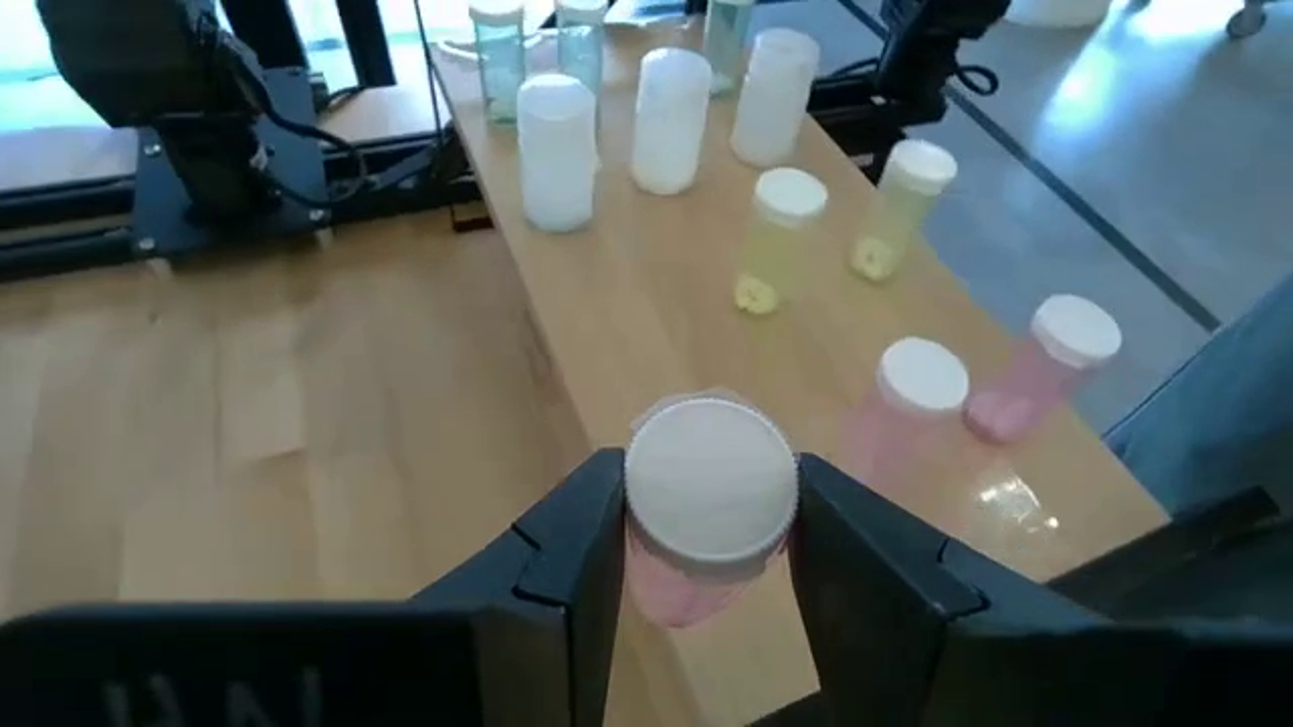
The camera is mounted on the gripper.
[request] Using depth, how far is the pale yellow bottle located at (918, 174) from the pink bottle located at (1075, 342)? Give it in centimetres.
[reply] roughly 9.0 centimetres
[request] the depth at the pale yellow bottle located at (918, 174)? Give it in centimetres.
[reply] roughly 26.0 centimetres
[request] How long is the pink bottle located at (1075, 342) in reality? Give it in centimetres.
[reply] roughly 6.5 centimetres
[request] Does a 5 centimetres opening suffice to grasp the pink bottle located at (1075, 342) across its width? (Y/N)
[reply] Y
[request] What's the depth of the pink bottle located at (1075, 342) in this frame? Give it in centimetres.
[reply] roughly 21.2 centimetres
